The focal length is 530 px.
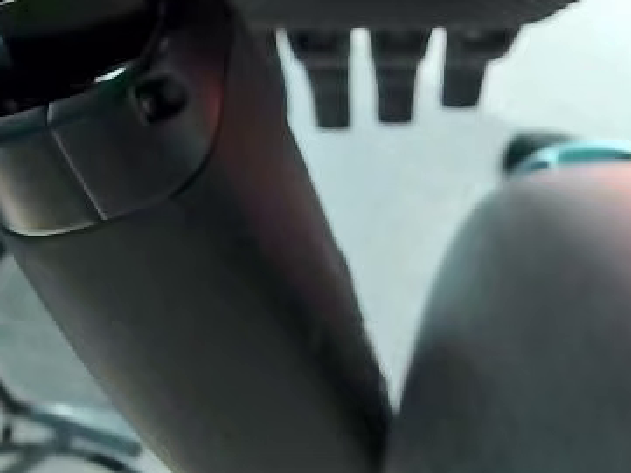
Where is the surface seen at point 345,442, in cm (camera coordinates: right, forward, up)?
(0.4, 8.2, -3.1)

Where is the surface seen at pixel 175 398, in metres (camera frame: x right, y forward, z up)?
(-0.018, 0.071, -0.021)

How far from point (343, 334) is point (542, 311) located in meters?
0.031

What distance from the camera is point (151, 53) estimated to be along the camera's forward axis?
5.3cm

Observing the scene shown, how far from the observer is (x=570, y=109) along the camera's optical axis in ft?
1.763

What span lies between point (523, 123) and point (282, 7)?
21.23 inches

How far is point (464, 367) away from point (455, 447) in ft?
0.040

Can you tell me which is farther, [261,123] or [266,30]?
[266,30]

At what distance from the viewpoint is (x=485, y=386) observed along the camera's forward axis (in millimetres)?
79

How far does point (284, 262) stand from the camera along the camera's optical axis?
6.5 centimetres

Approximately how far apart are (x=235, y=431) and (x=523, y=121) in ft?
1.821

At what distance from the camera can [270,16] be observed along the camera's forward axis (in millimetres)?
77

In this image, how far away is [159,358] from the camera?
6.7 centimetres

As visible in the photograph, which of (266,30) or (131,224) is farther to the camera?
(266,30)

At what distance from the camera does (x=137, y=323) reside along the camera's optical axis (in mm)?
63

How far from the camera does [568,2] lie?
0.073 m

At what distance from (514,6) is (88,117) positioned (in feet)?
0.200

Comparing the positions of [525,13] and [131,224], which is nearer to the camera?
[131,224]

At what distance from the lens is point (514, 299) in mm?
85

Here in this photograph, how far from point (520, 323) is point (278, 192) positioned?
4.4 cm

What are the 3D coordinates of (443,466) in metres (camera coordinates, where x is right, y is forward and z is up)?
(0.018, 0.077, -0.033)
